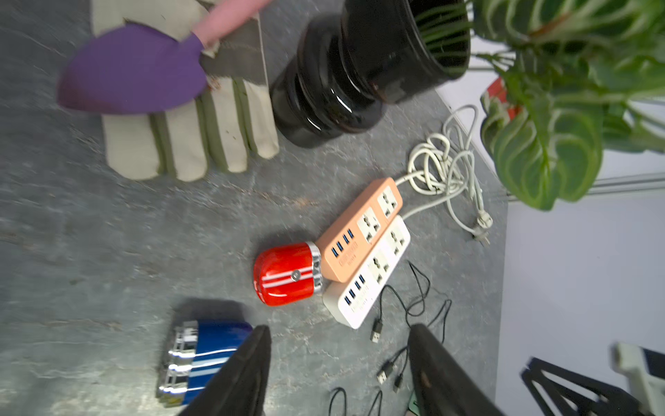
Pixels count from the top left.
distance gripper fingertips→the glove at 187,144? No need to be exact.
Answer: 19 cm
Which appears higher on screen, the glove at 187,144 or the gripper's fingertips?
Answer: the glove at 187,144
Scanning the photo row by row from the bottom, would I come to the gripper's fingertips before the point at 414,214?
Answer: yes
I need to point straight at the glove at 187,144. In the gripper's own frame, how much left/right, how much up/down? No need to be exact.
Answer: left by 13 cm; up by 4 cm
